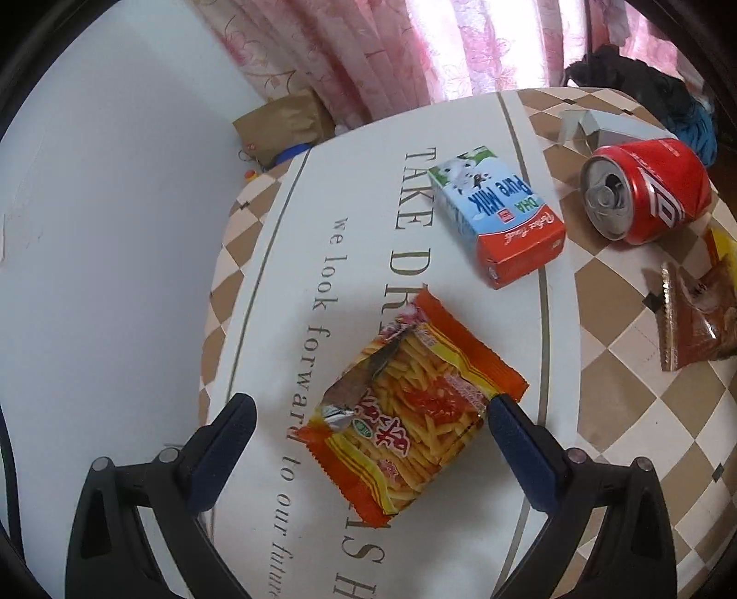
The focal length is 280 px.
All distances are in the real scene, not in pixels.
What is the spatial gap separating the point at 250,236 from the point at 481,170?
22.4 cm

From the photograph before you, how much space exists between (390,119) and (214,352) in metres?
0.297

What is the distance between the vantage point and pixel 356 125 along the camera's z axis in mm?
689

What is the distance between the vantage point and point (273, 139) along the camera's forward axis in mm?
773

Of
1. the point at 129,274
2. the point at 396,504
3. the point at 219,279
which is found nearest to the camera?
the point at 396,504

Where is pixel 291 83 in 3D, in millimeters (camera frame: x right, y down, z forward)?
(-257, -748, 666)

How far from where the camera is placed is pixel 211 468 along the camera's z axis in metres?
0.067

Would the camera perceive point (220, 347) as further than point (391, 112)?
No

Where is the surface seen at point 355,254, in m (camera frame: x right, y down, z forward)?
(-0.011, -0.043, 0.202)

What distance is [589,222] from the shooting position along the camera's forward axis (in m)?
0.141

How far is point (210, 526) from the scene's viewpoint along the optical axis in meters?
0.164

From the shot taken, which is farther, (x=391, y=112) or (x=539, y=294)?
(x=391, y=112)

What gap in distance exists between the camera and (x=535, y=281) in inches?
5.75

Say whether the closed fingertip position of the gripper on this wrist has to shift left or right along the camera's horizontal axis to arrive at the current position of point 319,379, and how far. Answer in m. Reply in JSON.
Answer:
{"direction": "left", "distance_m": 0.032}

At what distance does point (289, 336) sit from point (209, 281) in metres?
0.563

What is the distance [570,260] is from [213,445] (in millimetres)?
199

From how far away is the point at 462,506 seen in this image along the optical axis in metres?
0.118

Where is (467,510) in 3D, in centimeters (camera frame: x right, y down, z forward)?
(5.1, 10.4, 11.6)

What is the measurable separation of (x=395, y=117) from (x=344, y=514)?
0.357 m

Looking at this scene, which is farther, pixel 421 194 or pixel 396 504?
pixel 421 194

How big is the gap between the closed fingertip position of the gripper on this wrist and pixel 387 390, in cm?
1.0

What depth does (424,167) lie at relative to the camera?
209 millimetres

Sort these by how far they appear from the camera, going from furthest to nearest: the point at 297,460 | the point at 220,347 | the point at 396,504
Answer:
1. the point at 220,347
2. the point at 297,460
3. the point at 396,504

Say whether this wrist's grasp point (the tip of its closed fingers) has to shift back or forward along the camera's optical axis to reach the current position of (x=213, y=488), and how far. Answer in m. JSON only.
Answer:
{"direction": "back", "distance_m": 0.066}

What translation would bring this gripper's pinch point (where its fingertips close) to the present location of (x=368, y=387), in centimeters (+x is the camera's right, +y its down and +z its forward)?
(-0.1, 0.2, 0.8)

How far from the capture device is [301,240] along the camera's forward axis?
23.0cm

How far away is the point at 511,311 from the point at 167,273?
652 mm
